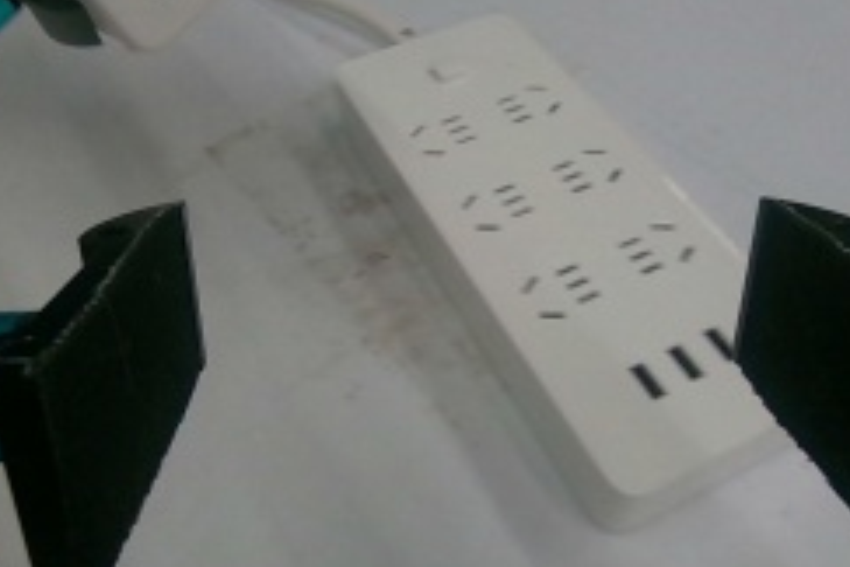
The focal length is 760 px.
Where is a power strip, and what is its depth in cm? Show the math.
Pixel: (592, 274)
Endpoints: (466, 315), (674, 186)
Size in the image = sqrt((674 - 466)^2 + (315 - 186)^2) = 245 px
Physical size ≈ 8.6 cm
Depth = focal length * physical size / size in the image = 760 * 8.6 / 245 = 26.7 cm
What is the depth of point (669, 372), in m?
0.22
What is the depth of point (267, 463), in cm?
24.3
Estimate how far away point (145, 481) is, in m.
0.09
